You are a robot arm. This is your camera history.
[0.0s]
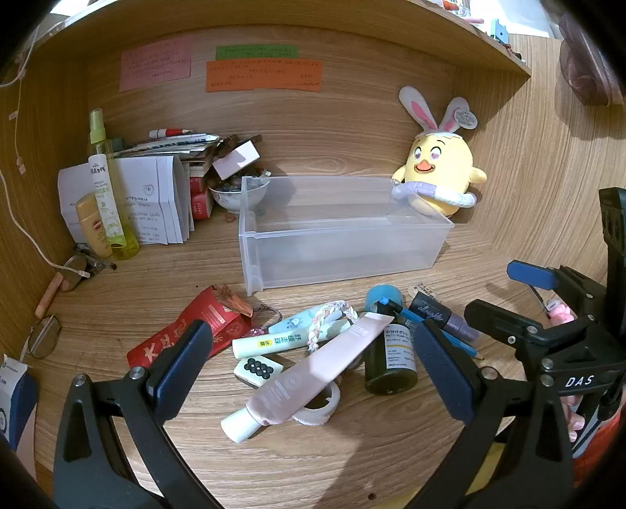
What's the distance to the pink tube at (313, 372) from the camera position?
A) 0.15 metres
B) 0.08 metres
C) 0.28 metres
A
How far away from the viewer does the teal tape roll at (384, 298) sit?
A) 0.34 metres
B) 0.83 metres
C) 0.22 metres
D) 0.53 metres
C
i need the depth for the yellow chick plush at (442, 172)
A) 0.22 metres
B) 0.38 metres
B
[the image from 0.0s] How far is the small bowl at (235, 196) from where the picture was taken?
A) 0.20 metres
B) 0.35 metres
B
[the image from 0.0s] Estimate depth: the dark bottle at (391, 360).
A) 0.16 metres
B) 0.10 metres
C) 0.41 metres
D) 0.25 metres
A
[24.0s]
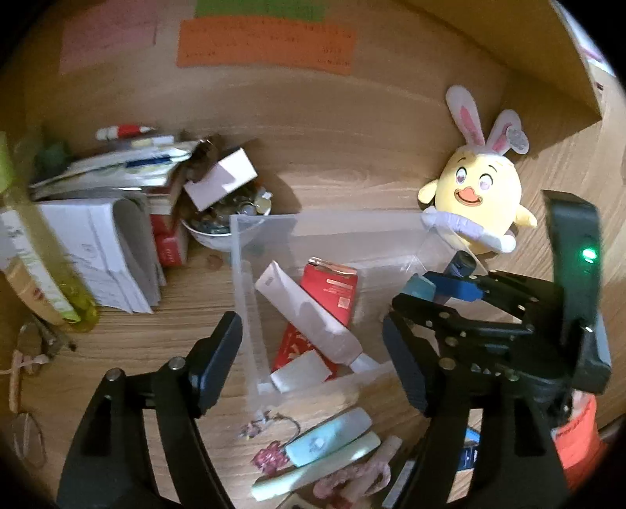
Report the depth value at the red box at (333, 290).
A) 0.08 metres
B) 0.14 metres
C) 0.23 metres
C
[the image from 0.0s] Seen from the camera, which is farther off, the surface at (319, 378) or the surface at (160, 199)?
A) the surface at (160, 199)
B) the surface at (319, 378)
A
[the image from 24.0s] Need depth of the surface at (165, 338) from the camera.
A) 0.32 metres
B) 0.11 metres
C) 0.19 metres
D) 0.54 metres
C
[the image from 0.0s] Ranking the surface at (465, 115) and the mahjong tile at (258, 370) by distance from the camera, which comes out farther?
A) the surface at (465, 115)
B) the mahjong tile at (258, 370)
A
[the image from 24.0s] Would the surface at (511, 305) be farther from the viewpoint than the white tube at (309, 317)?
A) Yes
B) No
B
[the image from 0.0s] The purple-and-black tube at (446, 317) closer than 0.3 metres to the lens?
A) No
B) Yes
B
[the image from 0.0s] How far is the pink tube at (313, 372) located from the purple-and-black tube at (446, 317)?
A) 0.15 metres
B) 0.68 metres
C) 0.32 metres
A
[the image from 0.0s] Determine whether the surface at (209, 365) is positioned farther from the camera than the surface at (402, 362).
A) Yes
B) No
A
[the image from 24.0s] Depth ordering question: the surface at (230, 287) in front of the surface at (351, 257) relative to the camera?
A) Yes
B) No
A
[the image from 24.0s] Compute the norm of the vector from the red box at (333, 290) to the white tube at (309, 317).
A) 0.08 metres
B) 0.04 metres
B
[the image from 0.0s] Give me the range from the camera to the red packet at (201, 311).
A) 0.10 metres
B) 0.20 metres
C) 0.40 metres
B
